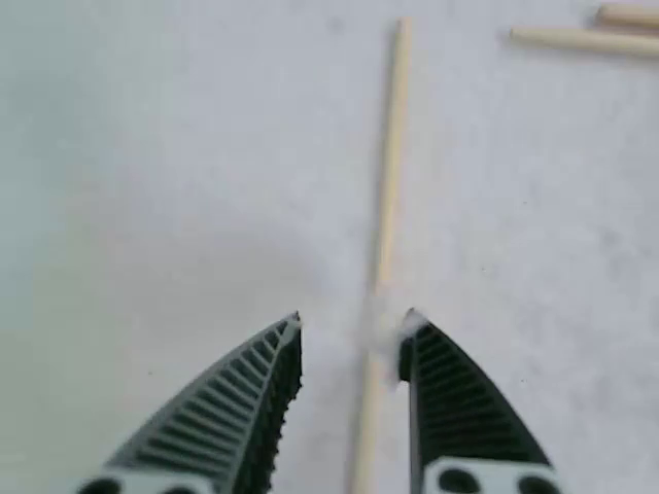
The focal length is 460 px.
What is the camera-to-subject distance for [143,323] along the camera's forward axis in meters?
0.188

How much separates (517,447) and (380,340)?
0.089 metres

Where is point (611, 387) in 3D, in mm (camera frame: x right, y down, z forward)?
(95, 47, 158)

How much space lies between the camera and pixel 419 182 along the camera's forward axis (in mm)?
167

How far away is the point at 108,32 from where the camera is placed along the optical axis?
0.618ft

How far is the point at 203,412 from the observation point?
3.66 inches

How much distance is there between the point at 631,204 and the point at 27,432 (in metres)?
0.254

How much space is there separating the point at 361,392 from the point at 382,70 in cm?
11.9

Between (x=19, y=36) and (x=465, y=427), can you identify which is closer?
(x=465, y=427)

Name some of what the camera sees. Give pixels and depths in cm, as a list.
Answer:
- desk [155, 154]: 18.6 cm

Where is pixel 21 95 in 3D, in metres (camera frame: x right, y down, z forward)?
(-0.131, -0.065, 0.196)

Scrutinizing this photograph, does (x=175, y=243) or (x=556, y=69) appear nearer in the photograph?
(x=556, y=69)

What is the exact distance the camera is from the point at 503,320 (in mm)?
164

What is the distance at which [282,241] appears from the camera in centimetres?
17.6

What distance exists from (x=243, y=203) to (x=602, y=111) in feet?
0.425

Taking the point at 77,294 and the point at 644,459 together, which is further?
the point at 77,294

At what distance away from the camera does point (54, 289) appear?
19.5 cm

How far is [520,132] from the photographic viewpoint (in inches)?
6.31
